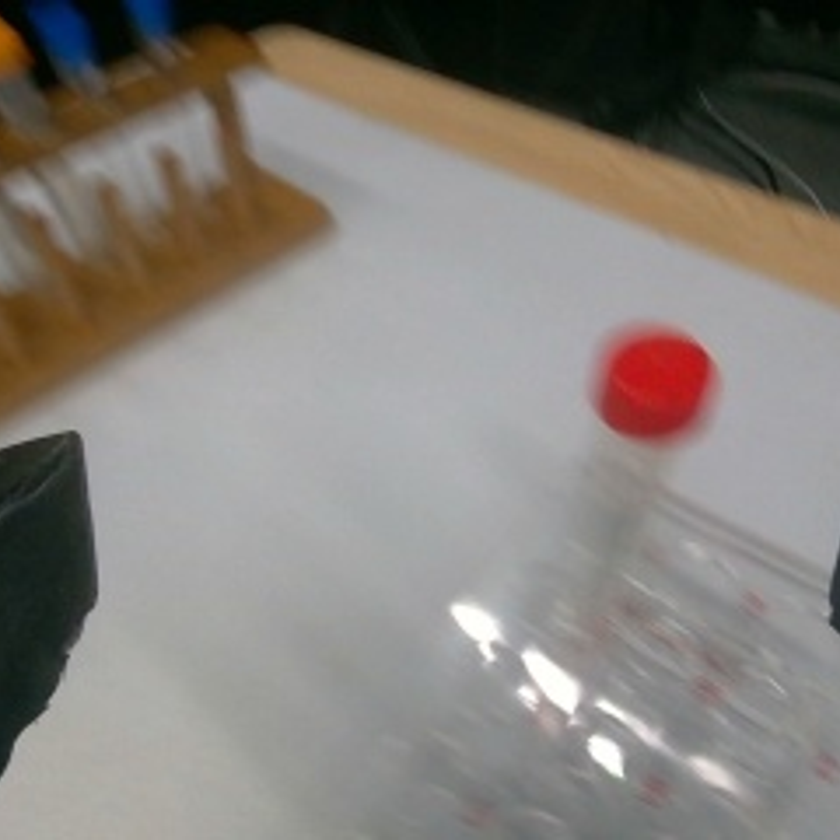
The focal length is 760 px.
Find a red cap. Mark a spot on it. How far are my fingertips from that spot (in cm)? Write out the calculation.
Where the fingertips would meet: at (443, 477), depth: about 11.2 cm
Red cap: at (659, 369), depth: about 13.9 cm
Forward = object depth - fingertip depth = 13.9 - 11.2 = 2.7 cm
Right of the fingertips: about 4.2 cm
Down from the fingertips: about -1.8 cm
Total distance = sqrt(forward^2 + right^2 + down^2) = sqrt(2.7^2 + 4.2^2 + (-1.8)^2) = 5.3 cm
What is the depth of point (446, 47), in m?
1.406
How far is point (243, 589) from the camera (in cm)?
25.8
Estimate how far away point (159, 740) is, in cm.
22.7
